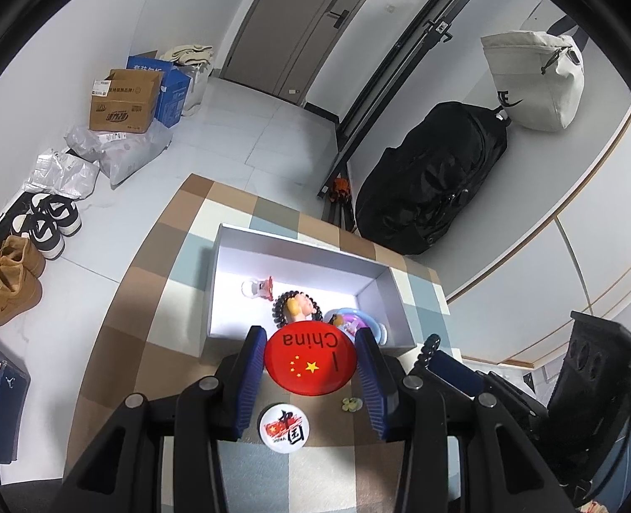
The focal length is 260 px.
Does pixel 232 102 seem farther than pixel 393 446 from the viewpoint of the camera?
Yes

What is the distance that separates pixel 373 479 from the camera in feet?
0.545

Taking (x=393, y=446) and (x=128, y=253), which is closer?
(x=393, y=446)

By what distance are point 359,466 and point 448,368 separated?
12.0cm

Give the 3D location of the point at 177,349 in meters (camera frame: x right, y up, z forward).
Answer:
(-0.108, -0.072, 0.173)

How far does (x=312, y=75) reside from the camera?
6.232 feet

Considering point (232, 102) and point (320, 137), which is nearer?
point (232, 102)

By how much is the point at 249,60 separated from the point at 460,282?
2.403 m

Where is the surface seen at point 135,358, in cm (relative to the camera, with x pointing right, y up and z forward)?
(-13.7, -7.6, 14.9)

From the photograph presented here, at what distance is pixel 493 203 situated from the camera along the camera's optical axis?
0.462m

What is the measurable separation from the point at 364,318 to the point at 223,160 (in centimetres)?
106.2

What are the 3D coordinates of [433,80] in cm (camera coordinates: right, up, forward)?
(50.7, 75.9, 82.6)

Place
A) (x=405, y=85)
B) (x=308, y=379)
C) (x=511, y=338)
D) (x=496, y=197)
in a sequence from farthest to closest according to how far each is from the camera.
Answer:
1. (x=405, y=85)
2. (x=511, y=338)
3. (x=496, y=197)
4. (x=308, y=379)

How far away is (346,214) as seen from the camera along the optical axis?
3.826 ft

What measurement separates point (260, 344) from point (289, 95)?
2489mm

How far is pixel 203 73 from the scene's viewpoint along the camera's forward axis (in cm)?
104.2

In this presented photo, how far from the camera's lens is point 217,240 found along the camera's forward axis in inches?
7.45

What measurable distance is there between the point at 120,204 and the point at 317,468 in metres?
0.905

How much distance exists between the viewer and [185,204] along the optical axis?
26.8cm

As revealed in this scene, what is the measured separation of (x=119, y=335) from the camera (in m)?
0.152

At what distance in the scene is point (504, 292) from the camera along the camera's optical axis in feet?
1.665

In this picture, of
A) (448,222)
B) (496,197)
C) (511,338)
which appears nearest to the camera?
(496,197)

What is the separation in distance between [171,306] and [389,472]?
0.256 m
